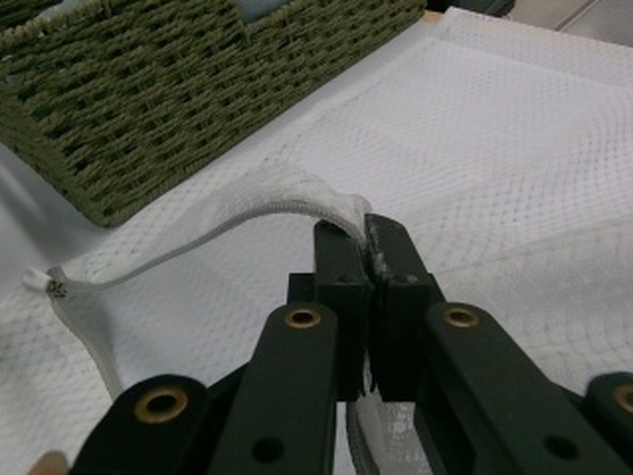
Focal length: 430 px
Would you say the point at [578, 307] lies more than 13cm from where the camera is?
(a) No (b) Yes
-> (b) Yes
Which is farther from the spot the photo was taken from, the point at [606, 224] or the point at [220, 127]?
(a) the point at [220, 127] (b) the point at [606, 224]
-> (a) the point at [220, 127]
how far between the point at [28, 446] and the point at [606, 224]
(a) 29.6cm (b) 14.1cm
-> (a) 29.6cm
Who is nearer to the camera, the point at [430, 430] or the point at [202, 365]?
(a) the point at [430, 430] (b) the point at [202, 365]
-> (a) the point at [430, 430]
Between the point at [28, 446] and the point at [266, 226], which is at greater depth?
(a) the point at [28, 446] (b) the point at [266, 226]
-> (b) the point at [266, 226]
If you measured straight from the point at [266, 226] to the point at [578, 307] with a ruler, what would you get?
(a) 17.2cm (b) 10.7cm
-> (a) 17.2cm
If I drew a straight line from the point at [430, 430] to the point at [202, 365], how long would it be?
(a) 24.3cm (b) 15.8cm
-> (b) 15.8cm
